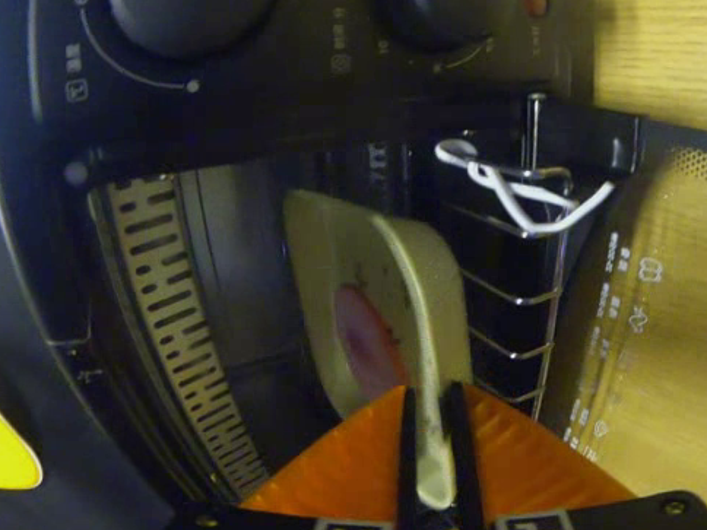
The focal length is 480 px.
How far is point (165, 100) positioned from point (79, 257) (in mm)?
46

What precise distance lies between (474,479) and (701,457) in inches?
4.90

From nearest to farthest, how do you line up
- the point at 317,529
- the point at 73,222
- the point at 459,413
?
the point at 317,529 < the point at 73,222 < the point at 459,413

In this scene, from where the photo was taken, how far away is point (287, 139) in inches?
4.09

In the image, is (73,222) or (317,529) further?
(73,222)

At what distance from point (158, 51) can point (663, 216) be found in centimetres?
15.8

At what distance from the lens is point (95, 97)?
0.263ft

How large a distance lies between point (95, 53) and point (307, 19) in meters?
0.047

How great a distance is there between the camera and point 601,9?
0.411 feet

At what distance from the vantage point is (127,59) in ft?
0.257

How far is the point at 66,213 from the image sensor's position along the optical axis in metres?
0.092

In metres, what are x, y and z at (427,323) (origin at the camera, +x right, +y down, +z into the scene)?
(0.021, 0.019, 0.133)

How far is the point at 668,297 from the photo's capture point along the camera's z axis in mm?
141

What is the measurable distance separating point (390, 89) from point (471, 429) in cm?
10.2

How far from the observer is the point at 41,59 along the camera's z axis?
0.230 ft

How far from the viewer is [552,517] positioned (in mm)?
68

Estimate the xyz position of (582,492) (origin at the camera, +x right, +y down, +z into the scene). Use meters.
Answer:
(0.045, 0.057, 0.080)

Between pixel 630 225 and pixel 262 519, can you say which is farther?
pixel 630 225

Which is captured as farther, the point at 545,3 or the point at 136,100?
the point at 545,3

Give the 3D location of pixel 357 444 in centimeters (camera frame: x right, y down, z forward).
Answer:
(-0.1, 5.4, 11.6)

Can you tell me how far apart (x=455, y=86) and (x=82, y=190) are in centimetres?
9.8

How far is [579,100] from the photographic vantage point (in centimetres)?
15.1

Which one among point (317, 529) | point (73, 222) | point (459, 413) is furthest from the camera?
point (459, 413)
